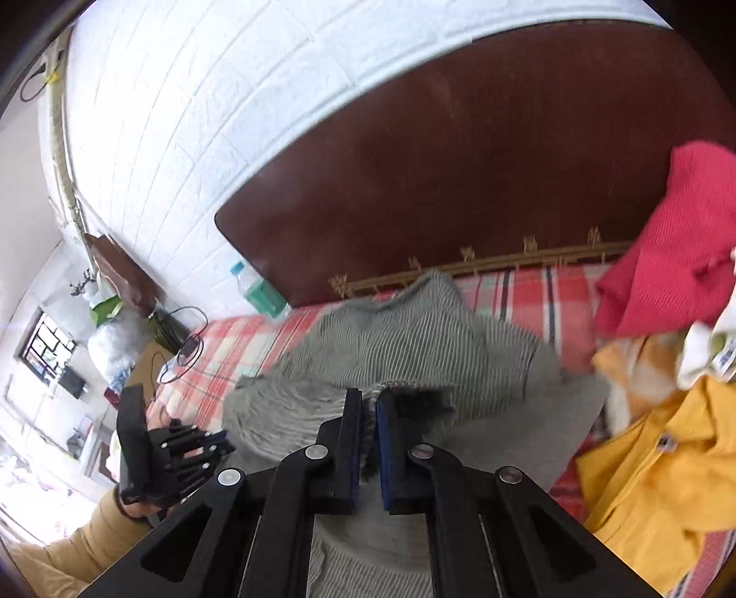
please estimate depth for the spot at column 572, row 166
about 7.1 inches
Distance of the spot at column 420, row 190 relative to the spot at column 422, row 214?
about 1.2 inches
Along the viewing direction, how far away is the spot at column 420, row 190?
about 11.0 inches
I need to know: is the spot at column 248, row 116 over 20 inches from the camera? Return a boolean.
false
Estimate the real-world distance between the spot at column 298, row 540 and the spot at column 248, row 116.
about 16.6 inches
What margin of depth does the spot at column 161, row 221 have over the spot at column 422, row 214?
about 9.7 inches
